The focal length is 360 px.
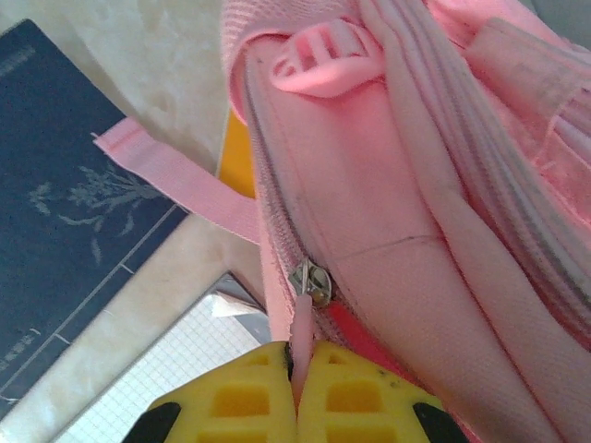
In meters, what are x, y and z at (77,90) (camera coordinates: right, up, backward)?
(-0.122, 0.075, -0.201)

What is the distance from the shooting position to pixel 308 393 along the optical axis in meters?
0.066

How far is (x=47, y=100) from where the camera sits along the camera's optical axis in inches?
7.64

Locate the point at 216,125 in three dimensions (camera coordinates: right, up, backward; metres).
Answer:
(-0.056, 0.071, -0.256)

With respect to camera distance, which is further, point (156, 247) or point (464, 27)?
point (156, 247)

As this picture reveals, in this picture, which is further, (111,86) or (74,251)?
(111,86)

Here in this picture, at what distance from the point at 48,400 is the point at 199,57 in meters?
0.235

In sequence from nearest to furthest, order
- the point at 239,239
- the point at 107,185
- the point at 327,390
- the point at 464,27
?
1. the point at 327,390
2. the point at 464,27
3. the point at 107,185
4. the point at 239,239

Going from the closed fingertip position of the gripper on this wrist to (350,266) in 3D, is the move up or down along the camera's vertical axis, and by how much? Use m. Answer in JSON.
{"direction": "up", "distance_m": 0.023}

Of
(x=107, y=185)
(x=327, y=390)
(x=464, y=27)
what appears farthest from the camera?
(x=107, y=185)

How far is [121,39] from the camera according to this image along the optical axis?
0.784ft

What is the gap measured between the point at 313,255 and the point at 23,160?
0.575 feet

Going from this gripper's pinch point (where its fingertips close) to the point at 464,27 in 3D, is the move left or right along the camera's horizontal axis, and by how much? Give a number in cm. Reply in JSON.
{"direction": "right", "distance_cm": 8.4}

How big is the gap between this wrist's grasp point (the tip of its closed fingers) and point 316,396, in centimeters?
2.8

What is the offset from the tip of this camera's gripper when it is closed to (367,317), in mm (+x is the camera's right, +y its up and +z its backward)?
(19, 10, -8)

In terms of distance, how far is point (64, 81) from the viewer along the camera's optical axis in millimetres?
197

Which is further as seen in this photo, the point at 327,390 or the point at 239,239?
the point at 239,239

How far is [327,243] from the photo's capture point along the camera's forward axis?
110mm

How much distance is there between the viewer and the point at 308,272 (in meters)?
0.103

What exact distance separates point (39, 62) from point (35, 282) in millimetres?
118

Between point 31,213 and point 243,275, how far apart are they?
0.128m

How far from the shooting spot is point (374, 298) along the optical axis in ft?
0.337

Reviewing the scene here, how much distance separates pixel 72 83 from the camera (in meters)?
0.199

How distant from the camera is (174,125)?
24.6 cm

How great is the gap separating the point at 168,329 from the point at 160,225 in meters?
0.066

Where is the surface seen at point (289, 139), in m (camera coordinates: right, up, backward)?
(-0.002, 0.030, -0.126)
